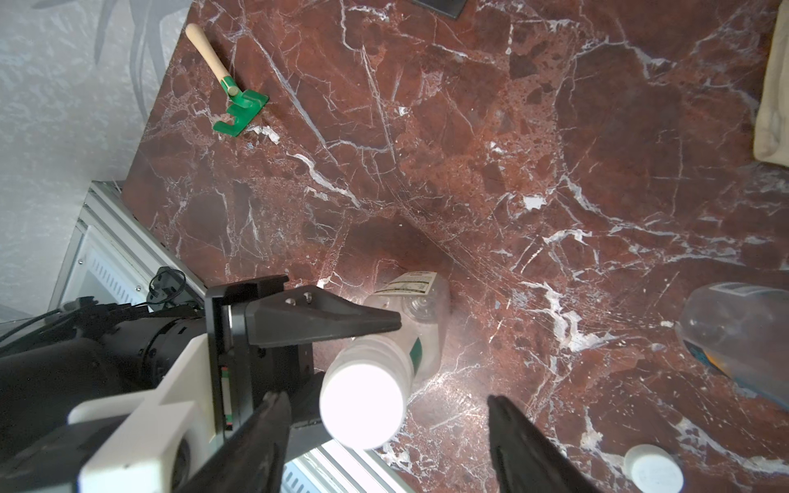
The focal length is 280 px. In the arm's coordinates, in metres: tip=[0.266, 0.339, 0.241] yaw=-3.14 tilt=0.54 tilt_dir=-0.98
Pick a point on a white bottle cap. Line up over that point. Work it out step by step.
White bottle cap: at (365, 391)
Where the gripper would land: (408, 369)
Error right in the image ≈ -0.017 m
Error up in the image ≈ -0.008 m
Image right, in the arm's axes = (cos(yaw), sin(yaw)) = (cos(-3.14), sin(-3.14)) = (-1.000, -0.002)
Image up, in the arm's axes = (-sin(yaw), cos(yaw)) = (0.002, -1.000)
Move = error right × image right + error up × image up = -0.017 × (-1.000, -0.002) + (-0.008) × (0.002, -1.000) = (0.017, 0.008) m
Goal = tip + move = (0.266, 0.339) + (0.017, 0.008) = (0.283, 0.347) m
Length of the move = √(0.017² + 0.008²) = 0.019 m
Lined up before moving (within 0.02 m)? 0.019 < 0.02, so yes
